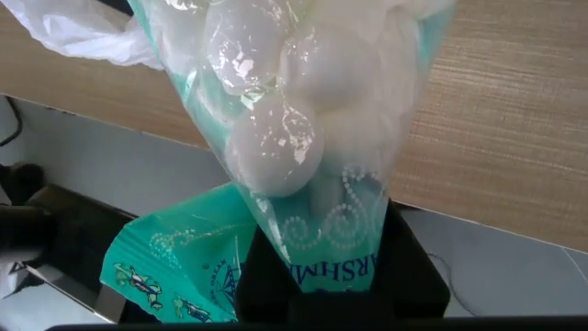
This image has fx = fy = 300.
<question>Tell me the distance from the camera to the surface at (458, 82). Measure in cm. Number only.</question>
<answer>28.3</answer>
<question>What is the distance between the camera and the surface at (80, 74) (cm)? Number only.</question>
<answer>44.7</answer>
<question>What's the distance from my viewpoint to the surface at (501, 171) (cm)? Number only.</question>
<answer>27.3</answer>
